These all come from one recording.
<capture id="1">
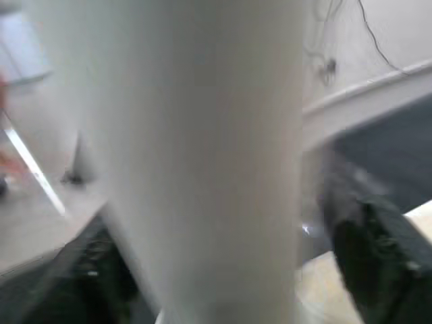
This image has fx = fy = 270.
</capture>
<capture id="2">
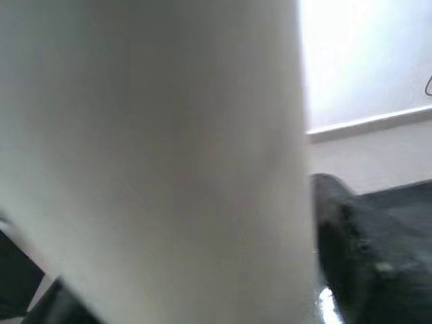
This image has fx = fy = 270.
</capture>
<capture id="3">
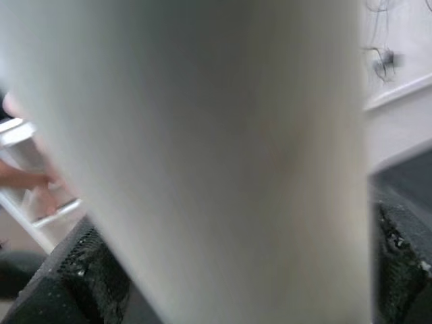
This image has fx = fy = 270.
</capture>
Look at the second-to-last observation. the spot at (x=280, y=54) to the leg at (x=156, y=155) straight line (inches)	1.5
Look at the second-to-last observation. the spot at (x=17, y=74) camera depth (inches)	2.4
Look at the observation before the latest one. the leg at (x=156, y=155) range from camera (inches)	2.3
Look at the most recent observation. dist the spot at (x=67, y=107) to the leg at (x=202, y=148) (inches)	1.5
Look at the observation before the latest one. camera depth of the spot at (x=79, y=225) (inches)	2.5
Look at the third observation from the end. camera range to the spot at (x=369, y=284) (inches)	2.7
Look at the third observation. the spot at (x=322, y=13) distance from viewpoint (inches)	2.9
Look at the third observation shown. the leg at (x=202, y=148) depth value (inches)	2.3
